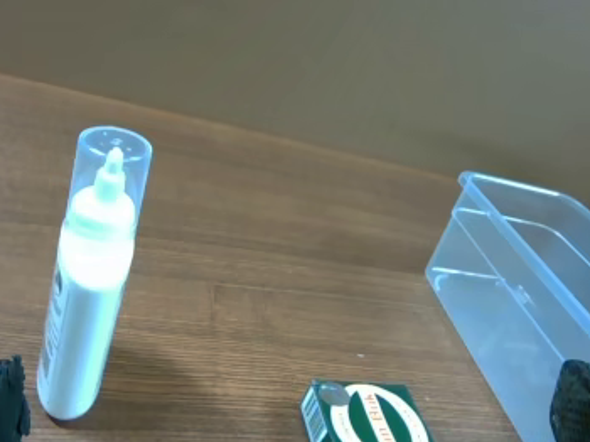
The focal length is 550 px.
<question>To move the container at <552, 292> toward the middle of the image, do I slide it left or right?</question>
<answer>left</answer>
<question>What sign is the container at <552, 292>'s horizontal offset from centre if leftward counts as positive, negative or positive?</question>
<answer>negative</answer>
